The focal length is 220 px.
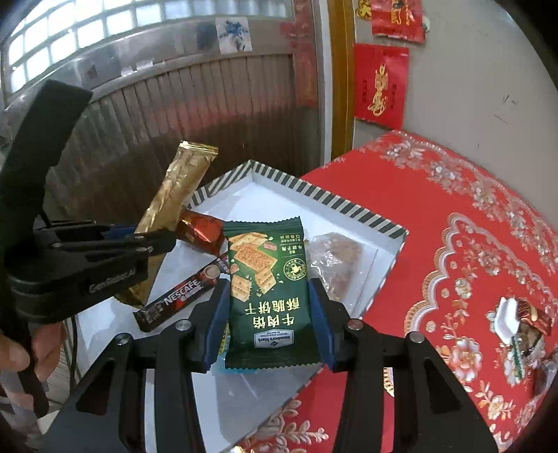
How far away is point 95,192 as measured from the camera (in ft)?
0.978

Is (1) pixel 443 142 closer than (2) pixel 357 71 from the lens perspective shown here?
Yes

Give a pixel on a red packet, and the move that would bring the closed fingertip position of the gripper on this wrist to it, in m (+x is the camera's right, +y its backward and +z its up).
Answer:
[202, 232], offset (-0.067, -0.083, 0.033)

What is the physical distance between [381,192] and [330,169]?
0.092 m

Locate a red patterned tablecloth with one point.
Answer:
(453, 244)

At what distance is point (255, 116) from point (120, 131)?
297 mm

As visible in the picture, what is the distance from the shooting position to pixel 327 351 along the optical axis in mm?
70

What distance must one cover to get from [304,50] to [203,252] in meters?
0.545

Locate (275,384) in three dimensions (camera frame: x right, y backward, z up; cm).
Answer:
(0.6, -12.9, -11.6)

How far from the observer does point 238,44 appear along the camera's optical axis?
1.024 feet

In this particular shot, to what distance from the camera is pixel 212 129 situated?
402 millimetres

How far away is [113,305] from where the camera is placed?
0.599ft

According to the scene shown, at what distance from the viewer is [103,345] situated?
14.8 cm

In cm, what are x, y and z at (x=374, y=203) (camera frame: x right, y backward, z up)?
(14.3, -26.3, 3.3)

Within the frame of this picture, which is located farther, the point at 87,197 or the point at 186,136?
the point at 186,136

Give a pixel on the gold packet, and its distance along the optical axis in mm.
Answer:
[181, 181], 188 mm

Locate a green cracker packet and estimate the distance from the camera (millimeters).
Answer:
(265, 251), 132 millimeters

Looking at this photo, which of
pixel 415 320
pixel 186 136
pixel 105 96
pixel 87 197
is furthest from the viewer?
pixel 186 136

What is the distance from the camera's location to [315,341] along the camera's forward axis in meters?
0.102

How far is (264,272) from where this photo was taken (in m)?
0.125

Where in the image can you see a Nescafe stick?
(181,300)

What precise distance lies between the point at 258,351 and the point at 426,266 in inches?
7.77
